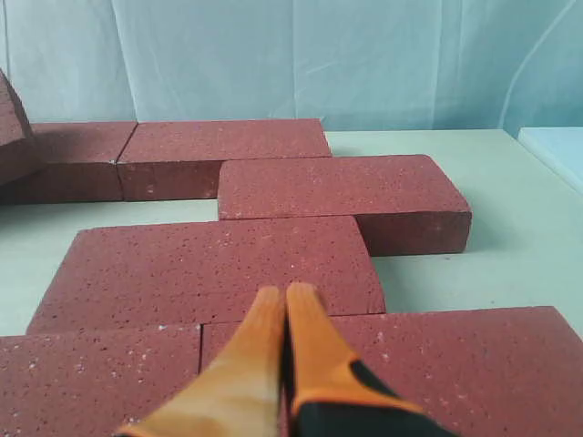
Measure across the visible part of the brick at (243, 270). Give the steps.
True span ≈ 23.3 cm
Edges: (53, 281), (371, 263)
Apparent span = √((371 − 53)² + (281 − 263)²) = 319 px
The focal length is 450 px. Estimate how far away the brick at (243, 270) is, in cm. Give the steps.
Distance from the camera = focal length × true span / apparent span = 450 × 23.3 / 319 = 32.9 cm
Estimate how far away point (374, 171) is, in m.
0.470
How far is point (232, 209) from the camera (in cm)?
40.7
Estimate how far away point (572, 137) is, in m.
0.635
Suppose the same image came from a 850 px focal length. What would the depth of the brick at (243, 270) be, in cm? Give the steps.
Distance from the camera = focal length × true span / apparent span = 850 × 23.3 / 319 = 62.1 cm
